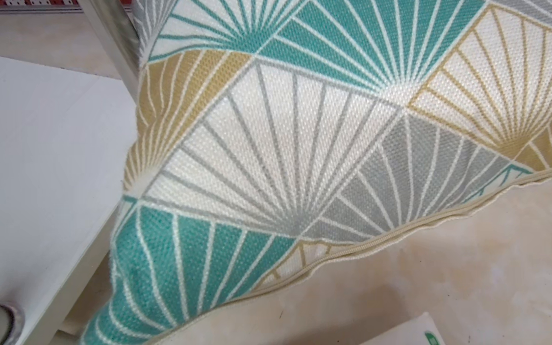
Q1. What depth does the camera see the spot at (x=32, y=137) at (inches)? Round it. Just the number.
A1. 11

Q2. What depth does the camera see the spot at (x=65, y=310) at (inches)? Round it. Just the number.
A2. 8

Q3. What depth does the camera see the spot at (x=172, y=115) at (inches)? Round it. Just the number.
A3. 6

